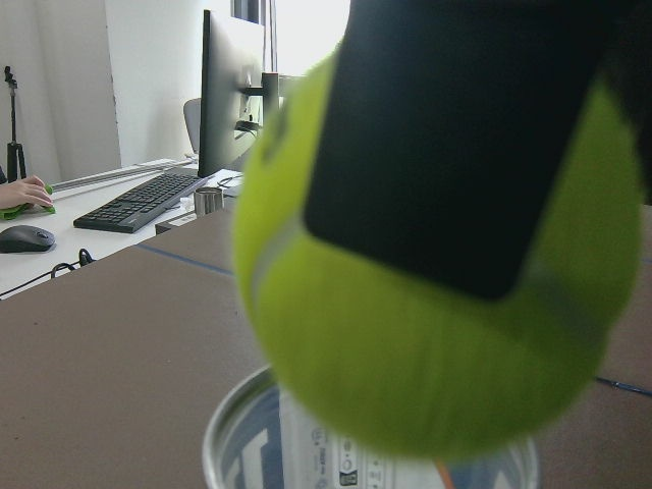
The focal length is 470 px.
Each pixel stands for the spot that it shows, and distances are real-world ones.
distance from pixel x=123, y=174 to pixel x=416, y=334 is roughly 1514 millimetres
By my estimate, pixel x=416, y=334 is 85 millimetres from the camera.
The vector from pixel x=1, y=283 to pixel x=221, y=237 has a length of 370 millimetres.
